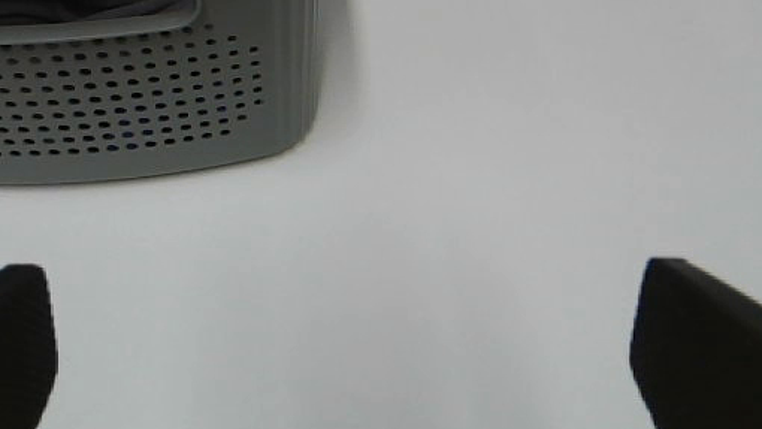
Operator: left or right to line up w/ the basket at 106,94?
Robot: Left
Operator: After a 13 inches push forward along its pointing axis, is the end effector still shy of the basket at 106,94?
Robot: No
